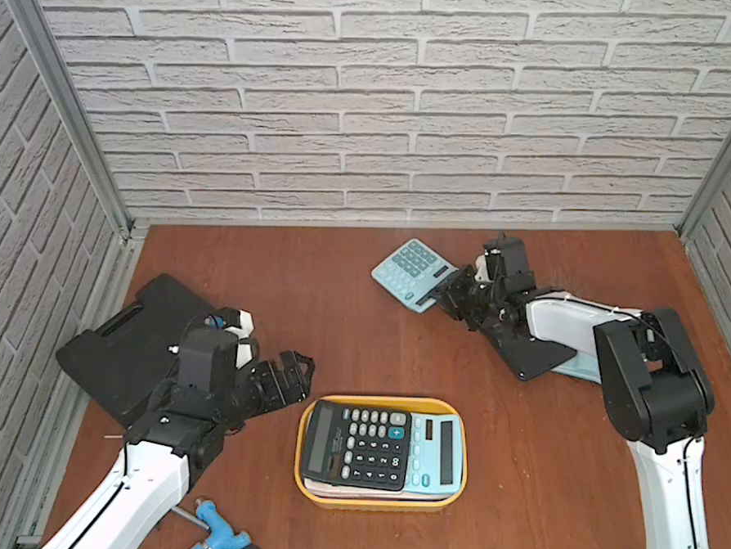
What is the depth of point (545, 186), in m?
1.198
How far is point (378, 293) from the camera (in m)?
1.112
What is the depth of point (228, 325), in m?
0.764
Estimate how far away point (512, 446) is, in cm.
93.2
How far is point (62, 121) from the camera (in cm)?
103.8
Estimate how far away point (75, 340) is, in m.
0.982
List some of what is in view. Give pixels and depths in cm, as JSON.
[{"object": "large black case", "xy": [118, 360], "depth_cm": 96.5}]
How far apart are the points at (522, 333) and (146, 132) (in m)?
0.772
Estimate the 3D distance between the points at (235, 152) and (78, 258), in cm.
35.1
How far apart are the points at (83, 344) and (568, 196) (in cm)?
95.1
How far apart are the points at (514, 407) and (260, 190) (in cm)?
65.1
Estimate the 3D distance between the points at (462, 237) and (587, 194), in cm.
27.2
